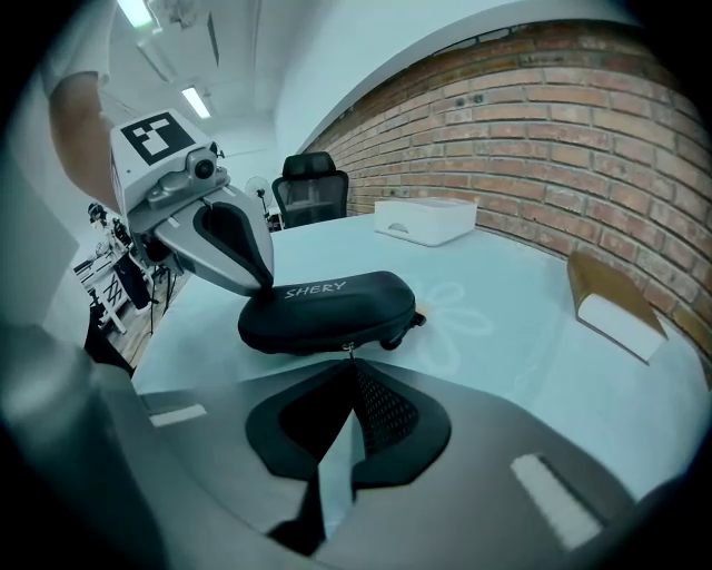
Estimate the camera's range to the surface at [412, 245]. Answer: Roughly 36.7 centimeters from the viewpoint.
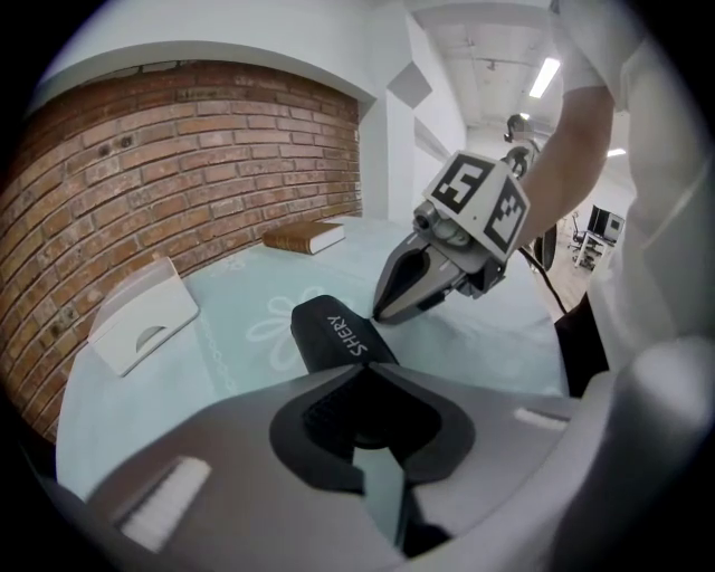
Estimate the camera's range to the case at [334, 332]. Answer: Roughly 14.1 centimeters from the viewpoint.
